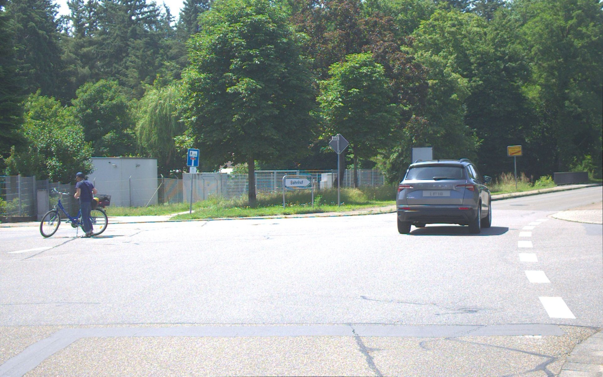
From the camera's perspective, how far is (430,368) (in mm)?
8239

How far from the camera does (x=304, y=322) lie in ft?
34.6

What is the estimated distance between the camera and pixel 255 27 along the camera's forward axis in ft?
150

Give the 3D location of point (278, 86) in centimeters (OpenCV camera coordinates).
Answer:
(-87, -408, 4520)

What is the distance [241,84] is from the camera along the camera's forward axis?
46401 millimetres

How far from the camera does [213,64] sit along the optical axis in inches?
1831

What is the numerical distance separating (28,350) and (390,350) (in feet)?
10.1

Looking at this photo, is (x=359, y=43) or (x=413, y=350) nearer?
(x=413, y=350)

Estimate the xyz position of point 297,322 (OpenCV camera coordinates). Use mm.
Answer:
(-20, 1345, 10570)

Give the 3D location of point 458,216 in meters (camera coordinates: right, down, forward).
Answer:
(3.27, 0.66, 22.15)

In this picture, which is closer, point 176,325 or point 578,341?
point 578,341

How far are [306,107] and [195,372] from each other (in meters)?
39.1

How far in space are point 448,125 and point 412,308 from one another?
5823 centimetres

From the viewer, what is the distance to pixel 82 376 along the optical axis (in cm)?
797

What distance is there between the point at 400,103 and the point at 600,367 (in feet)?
142

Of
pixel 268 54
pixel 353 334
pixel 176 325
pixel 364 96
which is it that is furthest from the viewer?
pixel 364 96

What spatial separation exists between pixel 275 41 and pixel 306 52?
4.90 ft

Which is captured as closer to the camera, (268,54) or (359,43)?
(268,54)

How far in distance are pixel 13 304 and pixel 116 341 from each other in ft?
10.5

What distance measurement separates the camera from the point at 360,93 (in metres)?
49.9

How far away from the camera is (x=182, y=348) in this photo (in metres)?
9.22

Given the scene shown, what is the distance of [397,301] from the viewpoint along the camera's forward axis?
1184cm

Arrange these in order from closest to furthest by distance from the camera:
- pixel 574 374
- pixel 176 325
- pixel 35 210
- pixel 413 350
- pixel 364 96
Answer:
pixel 574 374 → pixel 413 350 → pixel 176 325 → pixel 35 210 → pixel 364 96
